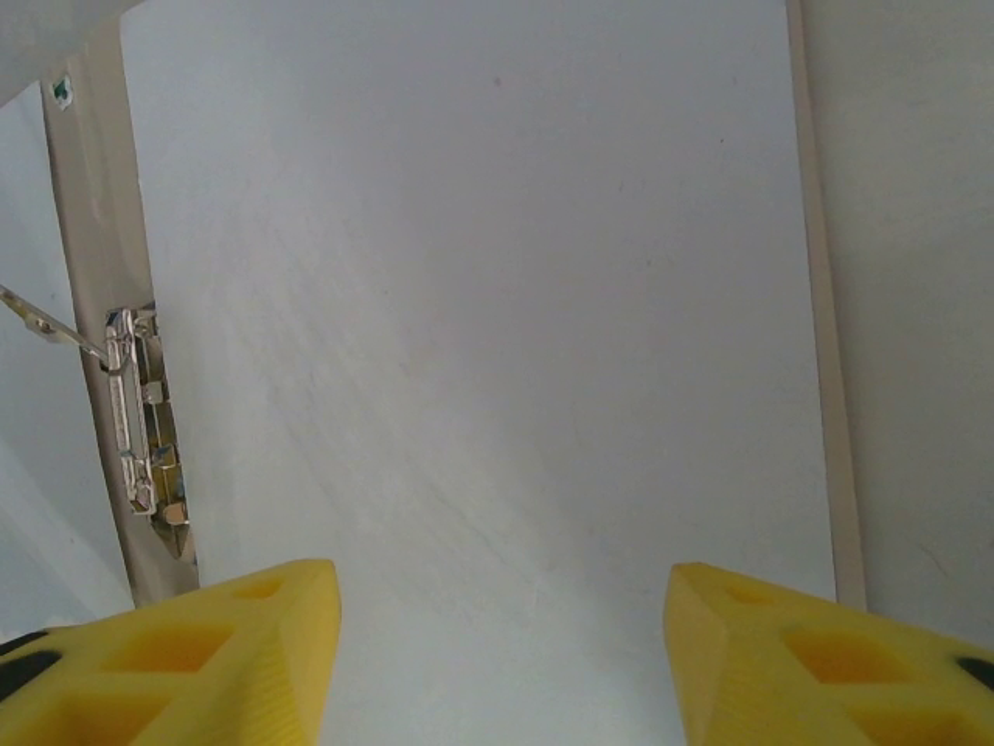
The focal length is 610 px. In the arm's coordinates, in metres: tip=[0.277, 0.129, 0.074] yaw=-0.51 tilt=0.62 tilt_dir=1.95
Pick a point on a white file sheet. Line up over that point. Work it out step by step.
White file sheet: at (497, 280)
Going straight down, the gripper lands at: (624, 492)
Gap right in the image ≈ -0.034 m
Gap up in the image ≈ 0.051 m
Image right, in the arm's axes = (cos(yaw), sin(yaw)) = (cos(-0.51), sin(-0.51)) = (0.873, -0.488)
Image up, in the arm's axes = (-sin(yaw), cos(yaw)) = (0.488, 0.873)
Move = gap right * image right + gap up * image up = -0.034 * (0.873, -0.488) + 0.051 * (0.488, 0.873) = (-0.005, 0.061) m
New position = tip + move = (0.277, 0.129) + (-0.005, 0.061) = (0.272, 0.190) m
Distance to move = sqrt((-0.005)^2 + 0.061^2) = 0.061 m
Lined up already (within 0.02 m)? 0.061 >= 0.02, so no
